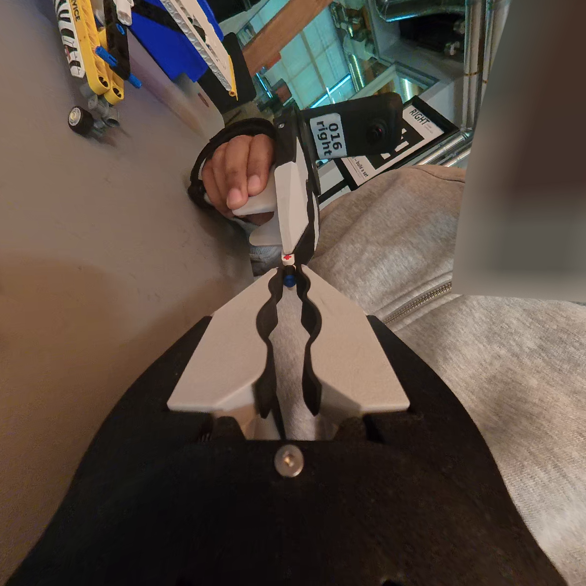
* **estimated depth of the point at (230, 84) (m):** 0.276
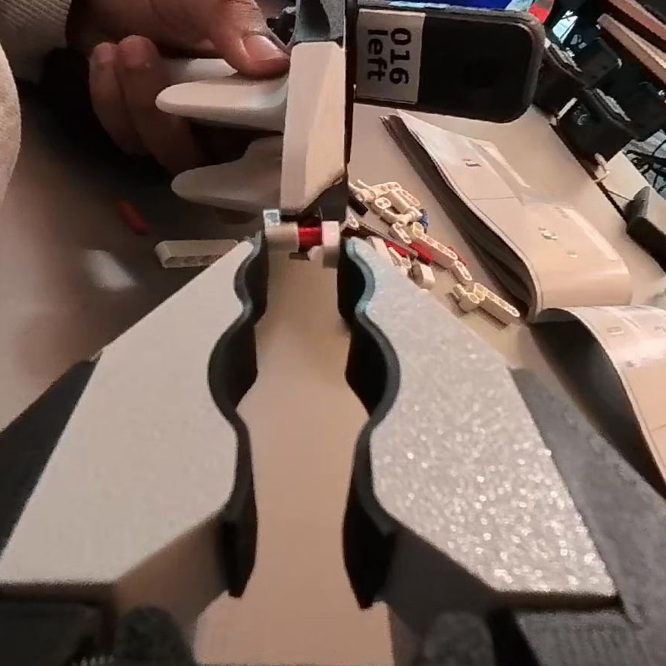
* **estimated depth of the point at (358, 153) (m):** 0.391
